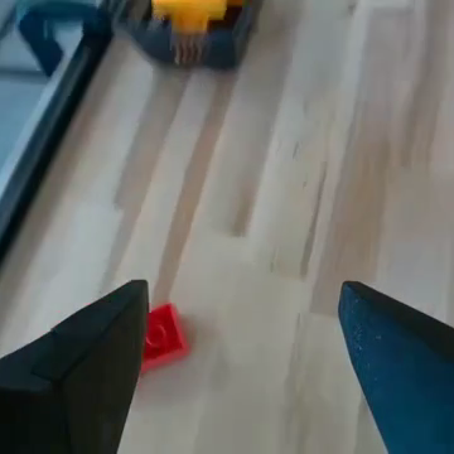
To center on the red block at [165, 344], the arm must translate left.
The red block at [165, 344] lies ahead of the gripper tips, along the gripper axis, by 12 centimeters.
